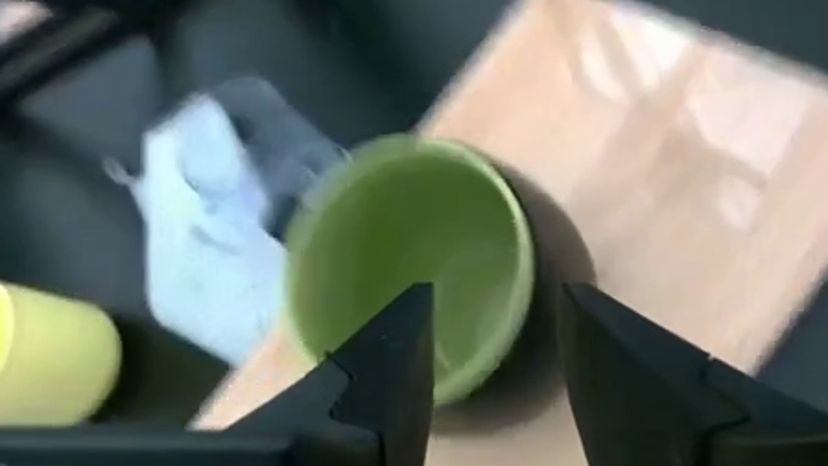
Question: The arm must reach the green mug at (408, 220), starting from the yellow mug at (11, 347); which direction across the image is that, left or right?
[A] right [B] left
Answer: [A]

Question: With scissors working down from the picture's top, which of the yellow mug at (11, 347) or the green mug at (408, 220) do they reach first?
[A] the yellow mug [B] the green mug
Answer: [B]

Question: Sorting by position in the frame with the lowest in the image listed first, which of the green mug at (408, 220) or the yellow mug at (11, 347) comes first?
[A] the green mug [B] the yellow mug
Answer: [B]

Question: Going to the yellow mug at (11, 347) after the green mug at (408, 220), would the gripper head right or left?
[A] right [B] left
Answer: [B]

